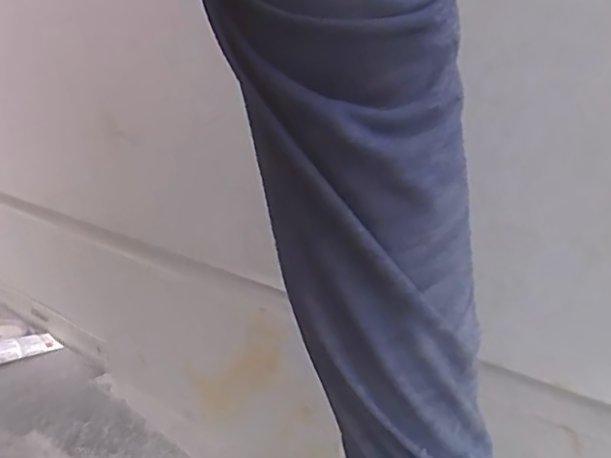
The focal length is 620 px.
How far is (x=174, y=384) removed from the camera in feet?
2.06

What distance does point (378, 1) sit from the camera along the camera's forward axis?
0.20 m

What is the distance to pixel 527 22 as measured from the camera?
1.062 ft

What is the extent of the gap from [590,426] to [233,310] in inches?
11.73

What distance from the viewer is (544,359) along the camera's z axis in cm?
36.2

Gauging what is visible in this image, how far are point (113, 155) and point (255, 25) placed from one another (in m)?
0.43

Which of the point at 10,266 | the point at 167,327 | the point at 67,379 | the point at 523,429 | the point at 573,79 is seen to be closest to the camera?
the point at 573,79

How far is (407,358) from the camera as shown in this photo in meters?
0.26

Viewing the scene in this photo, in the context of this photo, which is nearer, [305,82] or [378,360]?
[305,82]

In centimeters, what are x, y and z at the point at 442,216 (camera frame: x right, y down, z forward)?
(5.2, -0.5, 24.0)

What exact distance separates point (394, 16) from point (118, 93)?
43.1cm

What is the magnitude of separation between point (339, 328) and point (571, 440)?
188 millimetres

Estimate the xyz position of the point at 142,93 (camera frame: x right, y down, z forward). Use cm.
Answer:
(-15.0, -12.5, 55.9)

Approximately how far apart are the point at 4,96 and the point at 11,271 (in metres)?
0.27

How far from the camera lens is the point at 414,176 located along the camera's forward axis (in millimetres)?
231

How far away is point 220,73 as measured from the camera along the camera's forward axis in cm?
49.7

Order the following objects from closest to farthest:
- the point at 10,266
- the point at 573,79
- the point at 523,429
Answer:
the point at 573,79 < the point at 523,429 < the point at 10,266

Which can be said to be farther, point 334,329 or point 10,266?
point 10,266

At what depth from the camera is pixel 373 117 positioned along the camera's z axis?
0.734 feet

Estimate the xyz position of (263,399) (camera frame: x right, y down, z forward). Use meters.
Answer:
(-0.037, 0.150, 0.543)

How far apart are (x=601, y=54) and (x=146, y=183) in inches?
16.05

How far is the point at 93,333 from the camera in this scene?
72.2 cm
